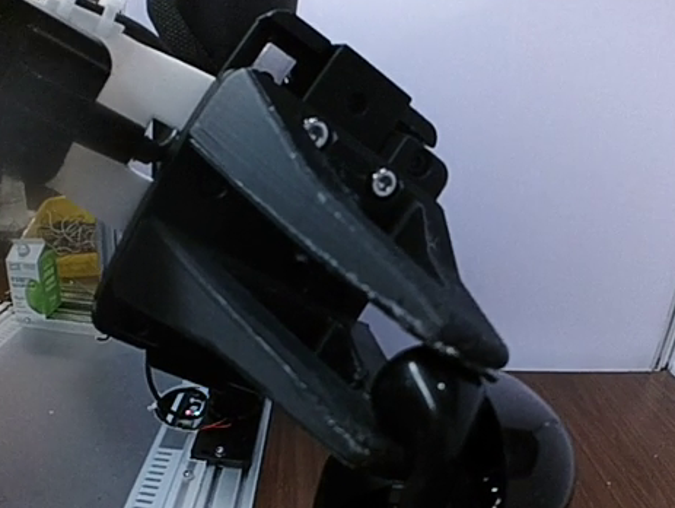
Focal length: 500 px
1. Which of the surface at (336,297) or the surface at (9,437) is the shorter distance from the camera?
surface at (336,297)
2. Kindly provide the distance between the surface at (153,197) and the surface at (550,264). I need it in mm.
755
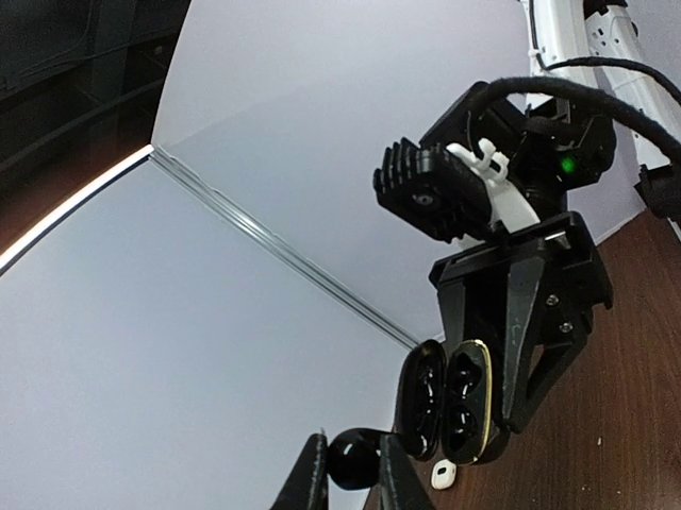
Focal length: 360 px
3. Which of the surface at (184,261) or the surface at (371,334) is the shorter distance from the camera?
surface at (184,261)
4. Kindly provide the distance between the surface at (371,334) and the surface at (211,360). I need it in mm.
439
